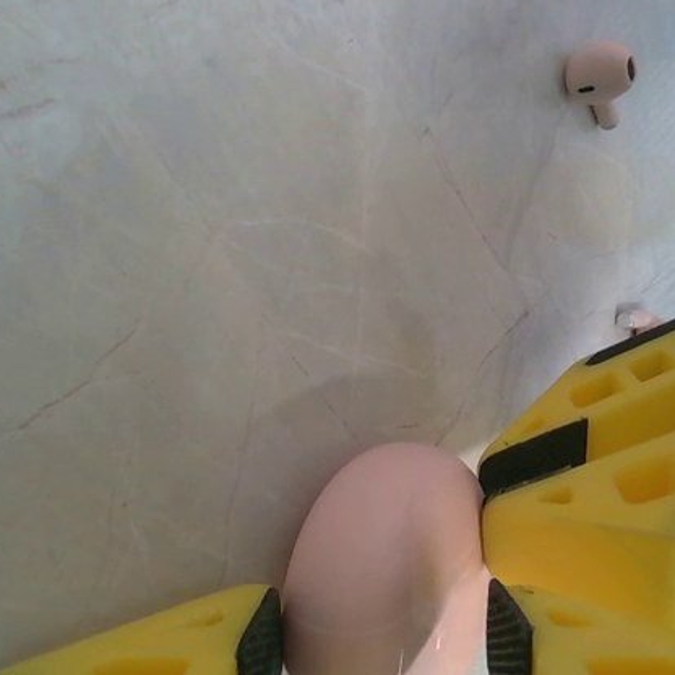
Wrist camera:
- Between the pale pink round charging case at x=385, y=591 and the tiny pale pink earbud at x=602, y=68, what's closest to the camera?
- the pale pink round charging case
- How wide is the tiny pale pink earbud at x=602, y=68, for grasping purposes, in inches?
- roughly 0.6 inches
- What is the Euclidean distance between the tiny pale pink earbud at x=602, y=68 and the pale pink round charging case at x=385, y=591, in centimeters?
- roughly 13.3 centimeters
